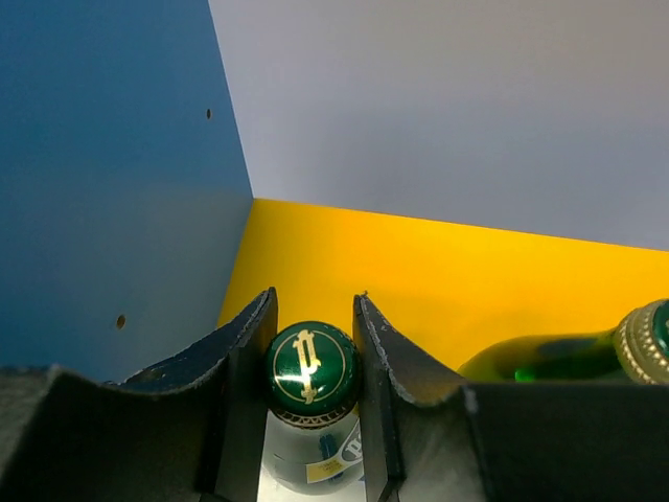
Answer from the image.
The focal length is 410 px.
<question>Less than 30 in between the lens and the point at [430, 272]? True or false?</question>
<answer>true</answer>
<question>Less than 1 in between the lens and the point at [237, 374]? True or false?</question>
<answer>false</answer>
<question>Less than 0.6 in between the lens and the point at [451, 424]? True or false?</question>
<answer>false</answer>
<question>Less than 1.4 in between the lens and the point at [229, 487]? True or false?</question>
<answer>false</answer>
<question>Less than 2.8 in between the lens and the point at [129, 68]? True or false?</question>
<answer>false</answer>
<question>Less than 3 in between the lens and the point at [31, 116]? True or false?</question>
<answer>false</answer>
